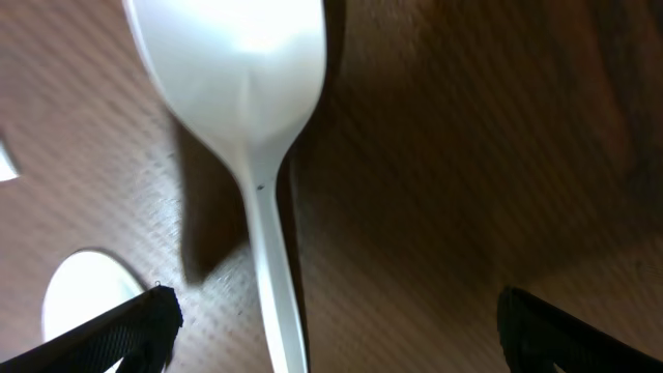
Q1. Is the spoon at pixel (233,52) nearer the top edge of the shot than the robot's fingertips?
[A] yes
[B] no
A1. [A] yes

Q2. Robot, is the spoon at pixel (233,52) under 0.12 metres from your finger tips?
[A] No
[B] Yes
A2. [B] Yes

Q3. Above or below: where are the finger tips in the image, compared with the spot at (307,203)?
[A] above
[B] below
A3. [B] below

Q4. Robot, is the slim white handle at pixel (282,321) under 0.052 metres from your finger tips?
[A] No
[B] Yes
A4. [B] Yes

